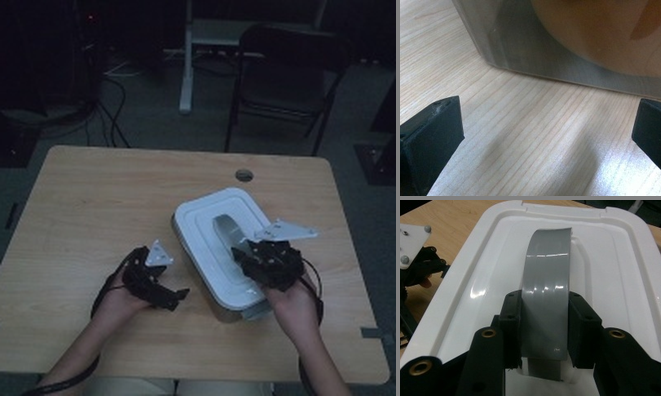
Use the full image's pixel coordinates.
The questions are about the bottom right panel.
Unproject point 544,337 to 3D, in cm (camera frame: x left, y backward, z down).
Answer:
(-0.8, -9.6, 2.1)

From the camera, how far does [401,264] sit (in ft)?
0.485

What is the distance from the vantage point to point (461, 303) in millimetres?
163

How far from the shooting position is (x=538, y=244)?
0.133m

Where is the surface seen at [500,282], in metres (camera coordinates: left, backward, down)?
(0.030, -0.177, -0.016)

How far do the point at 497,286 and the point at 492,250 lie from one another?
0.051 m

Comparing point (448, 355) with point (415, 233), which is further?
point (415, 233)

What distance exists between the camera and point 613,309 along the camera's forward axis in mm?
157

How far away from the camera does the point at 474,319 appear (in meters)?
0.151

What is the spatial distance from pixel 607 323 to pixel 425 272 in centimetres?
21.8

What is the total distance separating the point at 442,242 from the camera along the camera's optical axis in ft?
1.248

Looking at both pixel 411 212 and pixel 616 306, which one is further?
pixel 411 212

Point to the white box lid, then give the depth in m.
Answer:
[617,272], 0.183 m

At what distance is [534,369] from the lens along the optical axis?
109 mm

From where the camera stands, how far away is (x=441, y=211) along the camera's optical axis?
45.7 cm

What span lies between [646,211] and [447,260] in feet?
6.161

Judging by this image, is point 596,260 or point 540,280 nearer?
point 540,280

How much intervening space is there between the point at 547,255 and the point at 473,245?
0.110 m

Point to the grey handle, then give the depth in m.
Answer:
(544, 289), 0.100 m
